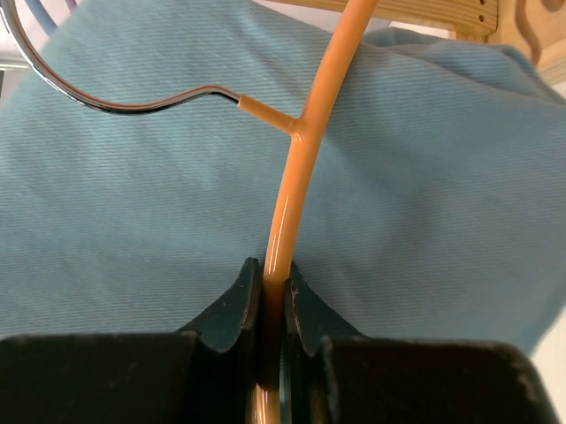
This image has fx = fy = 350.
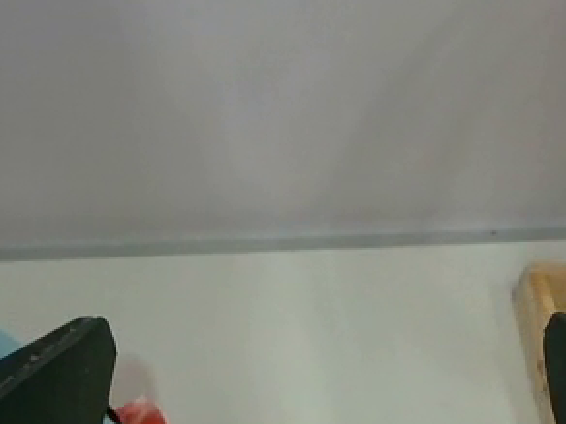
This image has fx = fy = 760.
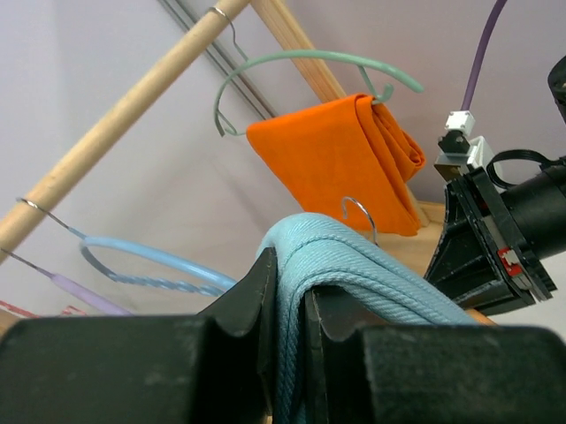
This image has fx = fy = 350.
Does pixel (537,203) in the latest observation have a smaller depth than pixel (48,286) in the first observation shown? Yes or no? no
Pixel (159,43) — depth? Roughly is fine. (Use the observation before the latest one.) 61 cm
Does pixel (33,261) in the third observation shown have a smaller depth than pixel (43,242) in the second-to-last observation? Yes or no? yes
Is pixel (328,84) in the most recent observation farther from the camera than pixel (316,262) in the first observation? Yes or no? yes
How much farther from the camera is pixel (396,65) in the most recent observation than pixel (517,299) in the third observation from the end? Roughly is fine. 43 cm
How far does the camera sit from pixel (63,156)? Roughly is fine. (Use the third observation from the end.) 13 cm
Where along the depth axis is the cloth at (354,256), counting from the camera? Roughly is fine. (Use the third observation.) 11 cm
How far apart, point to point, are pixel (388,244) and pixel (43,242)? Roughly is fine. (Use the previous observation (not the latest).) 35 cm
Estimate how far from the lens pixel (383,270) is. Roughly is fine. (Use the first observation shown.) 15 cm
